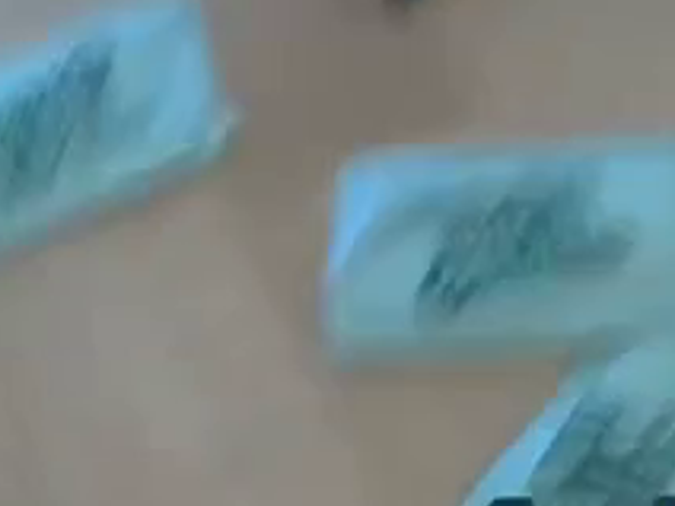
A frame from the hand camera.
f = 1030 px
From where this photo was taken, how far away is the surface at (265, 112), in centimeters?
It's about 19.1 cm away.
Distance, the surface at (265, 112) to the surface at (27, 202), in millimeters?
Close to 45 mm.
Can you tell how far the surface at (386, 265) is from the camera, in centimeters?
17.6 cm.
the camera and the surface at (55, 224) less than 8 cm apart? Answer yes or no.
No.
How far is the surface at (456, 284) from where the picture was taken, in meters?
It's 0.173 m away.
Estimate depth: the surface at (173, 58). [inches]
Its depth is about 7.8 in.
